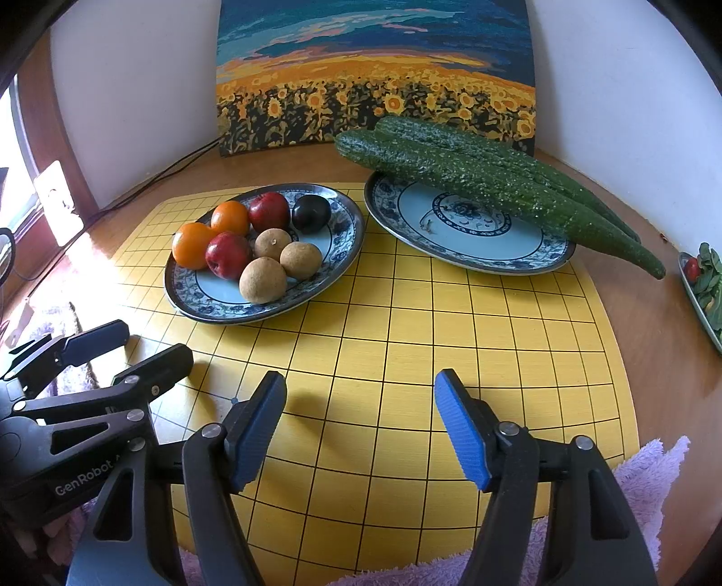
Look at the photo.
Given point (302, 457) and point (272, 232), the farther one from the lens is point (272, 232).
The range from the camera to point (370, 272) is 0.173 m.
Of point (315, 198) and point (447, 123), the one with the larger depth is point (447, 123).
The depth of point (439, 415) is 0.115 m.
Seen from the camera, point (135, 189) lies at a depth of 0.358 m.
